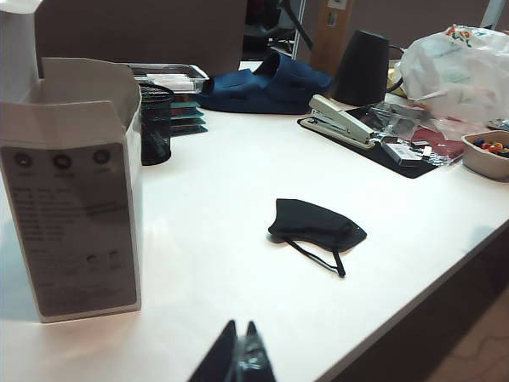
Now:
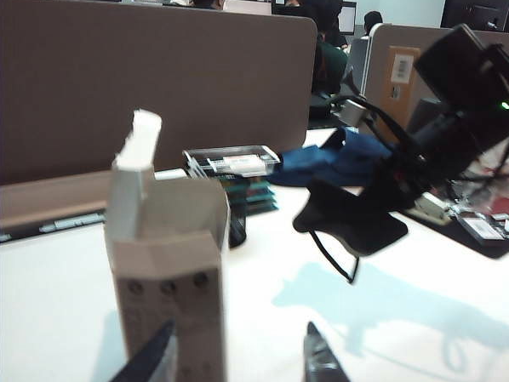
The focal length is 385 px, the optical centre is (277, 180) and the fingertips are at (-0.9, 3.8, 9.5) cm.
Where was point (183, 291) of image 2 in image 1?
[80, 165]
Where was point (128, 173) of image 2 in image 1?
[14, 15]
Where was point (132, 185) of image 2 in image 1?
[21, 35]
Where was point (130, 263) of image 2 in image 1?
[14, 128]
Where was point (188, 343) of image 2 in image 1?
[90, 224]
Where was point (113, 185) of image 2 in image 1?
out of view
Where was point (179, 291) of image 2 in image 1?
[75, 165]
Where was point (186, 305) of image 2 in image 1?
[85, 182]
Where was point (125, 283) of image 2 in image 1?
[10, 153]
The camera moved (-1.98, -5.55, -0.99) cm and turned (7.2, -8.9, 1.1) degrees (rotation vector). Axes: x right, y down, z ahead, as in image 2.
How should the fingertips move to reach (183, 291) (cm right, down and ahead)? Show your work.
Match in image 1: (80, 165)
Lens distortion: small
With the camera's turn undone = (80, 165) rotated by (-7.2, 8.9, -1.1) degrees = (150, 216)
Shift in y = 216 − 291 = -75 px
Pixels from centre = 216 − 180 = 36 px
Depth = (focal length × move down − pixels from centre × move ahead) ÷ shift = (385 × (-5.55) − 36 × (-0.99)) ÷ (-75) = (-2136.75 − (-35.64)) ÷ (-75) = -2101.11 ÷ (-75) = 28.0 cm
Right of the camera = (x − centre x) × depth ÷ focal length = (183 − 277) × 28.0 ÷ 385 = -6.8 cm
Down from the camera = (y − centre y) × depth ÷ focal length = (291 − 180) × 28.0 ÷ 385 = 8.1 cm
Offset = (right, down, depth) − fingertips = (-6.8, 8.1, 28.0) − (-0.9, 3.8, 9.5) = (-5.9, 4.3, 18.5) cm
If I closed now, would that point be between the fingertips? no
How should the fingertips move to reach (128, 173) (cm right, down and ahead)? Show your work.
Match in image 1: (14, 15)
Lens distortion: small
With the camera's turn undone = (14, 15) rotated by (-7.2, 8.9, -1.1) degrees = (100, 85)
Shift in y = 85 − 173 = -88 px
Pixels from centre = 85 − 180 = -95 px
Depth = (focal length × move down − pixels from centre × move ahead) ÷ shift = (385 × (-5.55) − (-95) × (-0.99)) ÷ (-88) = (-2136.75 − 94.05) ÷ (-88) = -2230.8 ÷ (-88) = 25.4 cm
Right of the camera = (x − centre x) × depth ÷ focal length = (128 − 277) × 25.4 ÷ 385 = -9.8 cm
Down from the camera = (y − centre y) × depth ÷ focal length = (173 − 180) × 25.4 ÷ 385 = -0.5 cm
Offset = (right, down, depth) − fingertips = (-9.8, -0.5, 25.4) − (-0.9, 3.8, 9.5) = (-8.9, -4.3, 15.9) cm
If I closed now, would that point be between the fingertips? no
